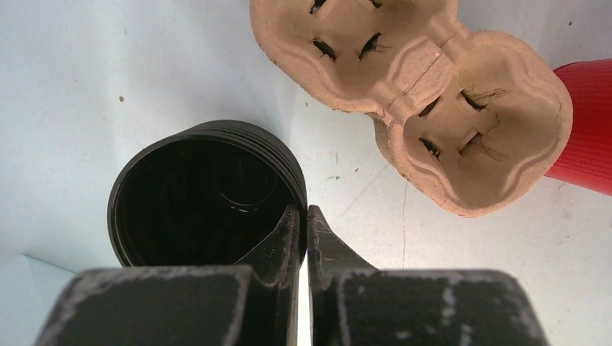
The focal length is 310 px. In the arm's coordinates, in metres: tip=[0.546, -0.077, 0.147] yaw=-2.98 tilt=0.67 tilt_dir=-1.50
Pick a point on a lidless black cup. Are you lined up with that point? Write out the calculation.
Lidless black cup: pixel (194, 195)
Going straight down, the gripper lands at: (295, 164)
Gap right in the picture ≈ -0.070 m
Gap up in the picture ≈ -0.009 m
Picture right, in the arm's axes = (cos(yaw), sin(yaw)) = (cos(-2.98), sin(-2.98)) = (-0.987, -0.161)
Picture up, in the arm's axes = (-sin(yaw), cos(yaw)) = (0.161, -0.987)
Move = gap right × picture right + gap up × picture up = -0.070 × (-0.987, -0.161) + (-0.009) × (0.161, -0.987) = (0.068, 0.020) m
New position = tip + move = (0.546, -0.077) + (0.068, 0.020) = (0.614, -0.057) m
Length of the move = √(0.068² + 0.020²) = 0.071 m
Lined up (within 0.02 m)? 0.071 ≥ 0.02, so no
